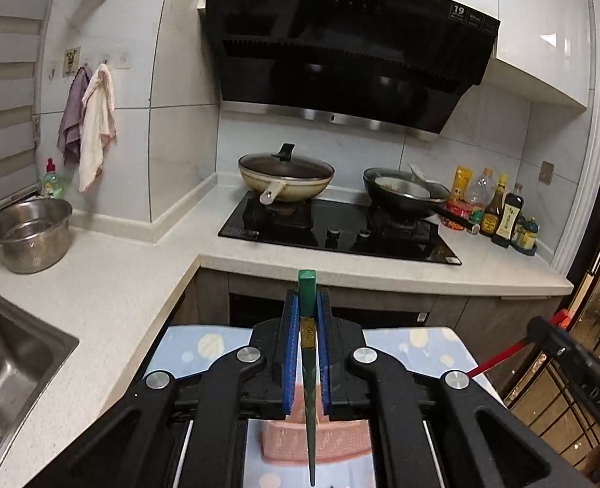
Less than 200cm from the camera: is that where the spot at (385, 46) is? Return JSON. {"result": true}
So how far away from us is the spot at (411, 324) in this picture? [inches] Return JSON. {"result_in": 33.3}
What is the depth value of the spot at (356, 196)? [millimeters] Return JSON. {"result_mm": 1242}
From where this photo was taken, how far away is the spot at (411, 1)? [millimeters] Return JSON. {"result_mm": 573}
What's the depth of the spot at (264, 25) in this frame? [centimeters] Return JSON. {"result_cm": 68.4}
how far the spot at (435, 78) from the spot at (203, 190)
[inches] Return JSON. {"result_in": 37.1}
